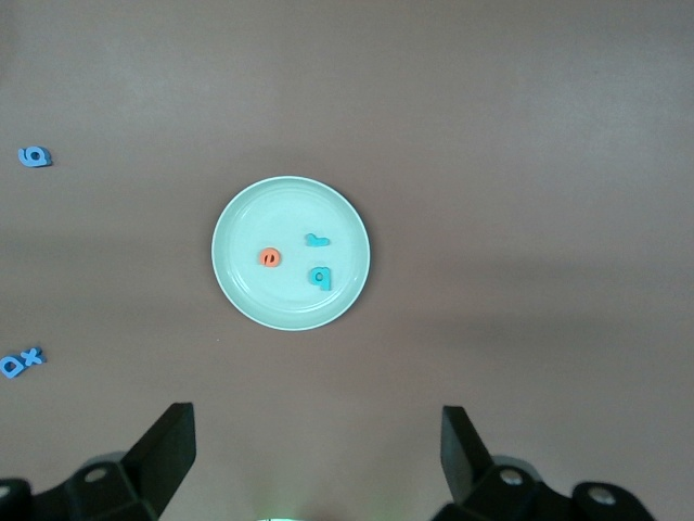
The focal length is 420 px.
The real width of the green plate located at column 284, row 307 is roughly 20.0 cm.
